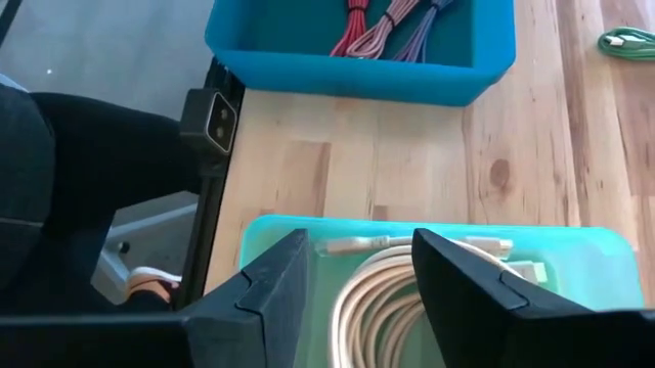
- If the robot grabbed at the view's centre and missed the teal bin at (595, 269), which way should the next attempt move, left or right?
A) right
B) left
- A) right
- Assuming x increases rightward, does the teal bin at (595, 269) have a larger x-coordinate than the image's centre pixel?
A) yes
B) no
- A) yes
